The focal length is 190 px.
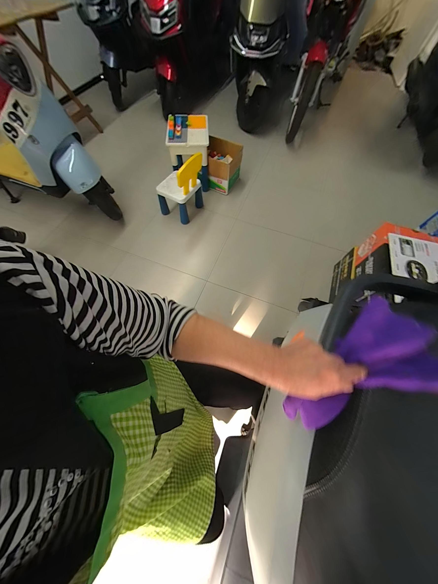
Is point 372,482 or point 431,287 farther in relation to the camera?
point 431,287

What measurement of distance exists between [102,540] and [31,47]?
2724 millimetres

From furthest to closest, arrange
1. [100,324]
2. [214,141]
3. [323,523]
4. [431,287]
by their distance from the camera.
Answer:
[214,141] > [431,287] > [323,523] > [100,324]

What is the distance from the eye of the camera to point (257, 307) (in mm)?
1200

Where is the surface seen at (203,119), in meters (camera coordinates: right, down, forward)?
(-0.122, -1.325, 1.478)

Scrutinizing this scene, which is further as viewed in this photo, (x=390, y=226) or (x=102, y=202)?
(x=102, y=202)

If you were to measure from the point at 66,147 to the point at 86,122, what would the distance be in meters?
1.309

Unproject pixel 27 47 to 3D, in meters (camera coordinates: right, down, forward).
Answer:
(-1.461, -1.864, 1.467)

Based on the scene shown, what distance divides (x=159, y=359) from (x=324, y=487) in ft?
1.157

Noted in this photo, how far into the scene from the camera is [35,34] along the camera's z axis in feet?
4.278

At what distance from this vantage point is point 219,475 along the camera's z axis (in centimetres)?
56.6

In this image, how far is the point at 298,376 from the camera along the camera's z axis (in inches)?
10.10

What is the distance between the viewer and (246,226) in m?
1.467

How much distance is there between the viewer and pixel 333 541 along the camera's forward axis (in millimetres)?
286

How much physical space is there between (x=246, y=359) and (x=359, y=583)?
32.0 centimetres

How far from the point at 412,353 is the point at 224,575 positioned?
0.720 meters

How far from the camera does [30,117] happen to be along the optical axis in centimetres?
90.0

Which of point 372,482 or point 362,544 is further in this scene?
point 372,482

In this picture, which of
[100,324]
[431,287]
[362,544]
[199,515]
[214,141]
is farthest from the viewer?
[214,141]

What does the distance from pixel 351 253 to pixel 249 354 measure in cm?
124.9

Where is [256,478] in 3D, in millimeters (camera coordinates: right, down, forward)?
(88, 441, 454)

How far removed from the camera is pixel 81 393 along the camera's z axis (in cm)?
17.1

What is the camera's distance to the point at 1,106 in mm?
850
